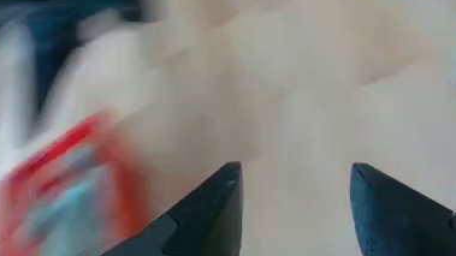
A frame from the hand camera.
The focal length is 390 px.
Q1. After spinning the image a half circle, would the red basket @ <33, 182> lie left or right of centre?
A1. right

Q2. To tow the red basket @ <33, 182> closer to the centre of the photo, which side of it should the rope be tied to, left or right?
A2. right

